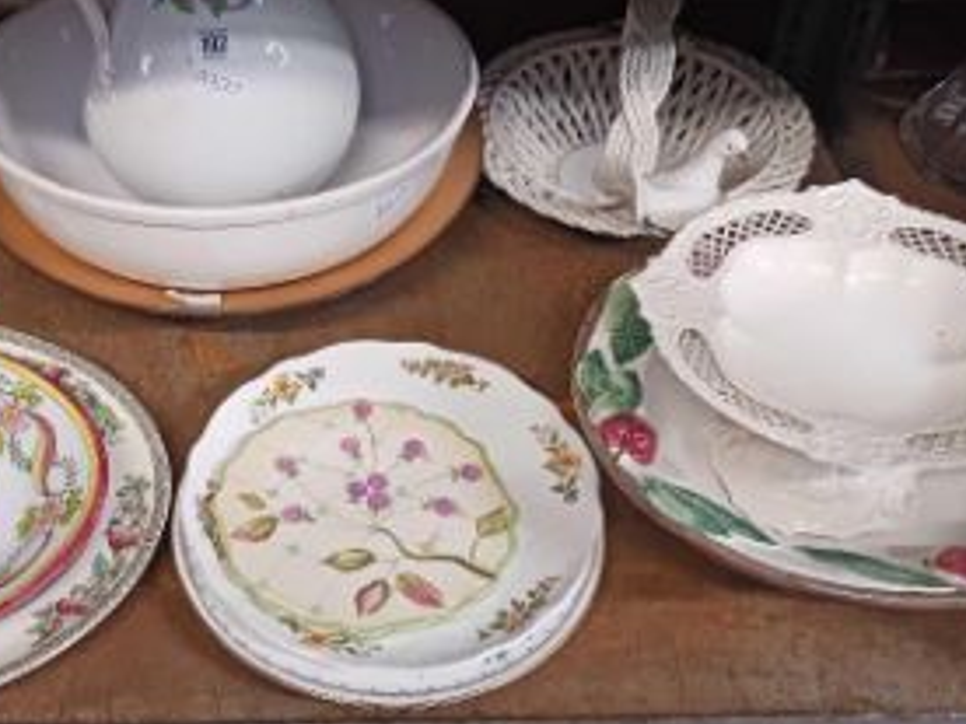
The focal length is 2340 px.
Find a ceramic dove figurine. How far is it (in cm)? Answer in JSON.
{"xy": [687, 183], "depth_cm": 163.4}
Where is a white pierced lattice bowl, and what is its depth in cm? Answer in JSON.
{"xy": [866, 330], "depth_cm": 148.0}
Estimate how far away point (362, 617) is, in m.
1.410
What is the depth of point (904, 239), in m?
1.504
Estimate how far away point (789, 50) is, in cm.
178.0
